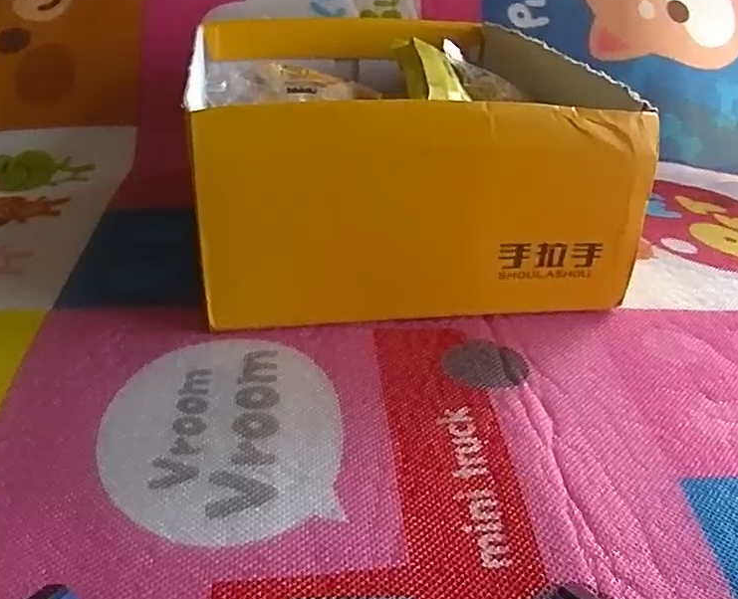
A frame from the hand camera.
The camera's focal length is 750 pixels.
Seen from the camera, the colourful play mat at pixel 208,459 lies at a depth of 19.1 cm.
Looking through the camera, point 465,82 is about 33.1 cm away.
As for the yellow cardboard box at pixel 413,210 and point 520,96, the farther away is point 520,96.
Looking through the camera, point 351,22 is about 38.8 cm away.
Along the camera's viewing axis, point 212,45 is 37.7 cm out.
